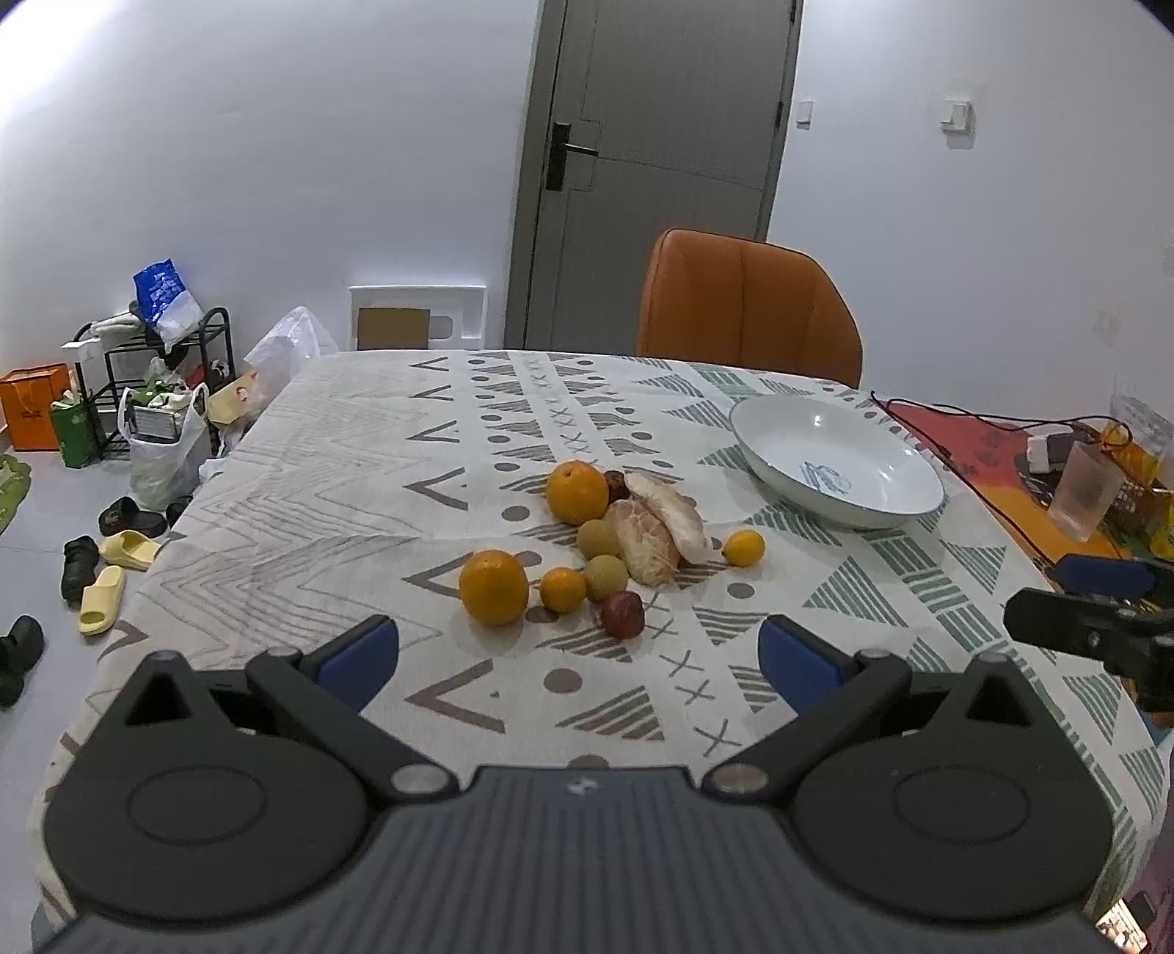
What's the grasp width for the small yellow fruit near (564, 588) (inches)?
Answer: 1.0 inches
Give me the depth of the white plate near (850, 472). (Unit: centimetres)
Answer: 47.4 centimetres
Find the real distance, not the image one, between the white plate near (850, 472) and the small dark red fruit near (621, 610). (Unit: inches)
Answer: 12.4 inches
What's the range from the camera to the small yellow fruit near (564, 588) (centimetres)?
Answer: 28.6 centimetres
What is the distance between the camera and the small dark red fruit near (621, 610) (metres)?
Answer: 0.276 metres
